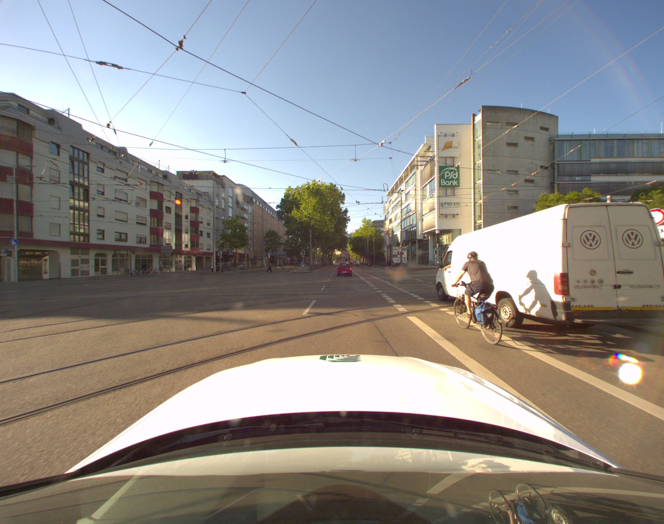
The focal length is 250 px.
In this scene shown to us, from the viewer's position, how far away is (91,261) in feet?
96.7

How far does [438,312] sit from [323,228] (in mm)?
35203

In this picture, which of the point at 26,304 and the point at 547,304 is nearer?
the point at 547,304

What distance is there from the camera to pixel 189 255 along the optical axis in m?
49.5

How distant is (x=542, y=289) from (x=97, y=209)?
139 ft

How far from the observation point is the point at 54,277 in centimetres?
2605

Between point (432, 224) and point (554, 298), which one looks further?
point (432, 224)

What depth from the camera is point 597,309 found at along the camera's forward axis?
4135 millimetres

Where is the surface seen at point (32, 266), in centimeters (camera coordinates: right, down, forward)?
(-3144, 66, 2567)

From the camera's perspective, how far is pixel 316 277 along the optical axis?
25.2 metres

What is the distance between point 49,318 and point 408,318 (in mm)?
10231

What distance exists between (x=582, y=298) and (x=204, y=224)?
202ft

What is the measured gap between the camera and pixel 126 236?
3451 cm

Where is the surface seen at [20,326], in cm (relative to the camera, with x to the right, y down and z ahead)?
(-806, 165, 633)

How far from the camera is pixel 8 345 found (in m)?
4.76

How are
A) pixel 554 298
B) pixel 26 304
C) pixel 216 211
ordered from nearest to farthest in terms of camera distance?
pixel 554 298 → pixel 26 304 → pixel 216 211

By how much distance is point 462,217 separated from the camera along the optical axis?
142 feet

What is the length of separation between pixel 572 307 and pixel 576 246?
1047 mm

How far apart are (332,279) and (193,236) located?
39341 mm

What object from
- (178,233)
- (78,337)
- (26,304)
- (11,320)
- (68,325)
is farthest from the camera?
(178,233)

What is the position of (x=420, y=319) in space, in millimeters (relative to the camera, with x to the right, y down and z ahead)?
(2233, 1560, 6607)

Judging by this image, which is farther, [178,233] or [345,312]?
[178,233]

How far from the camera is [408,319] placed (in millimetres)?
6746
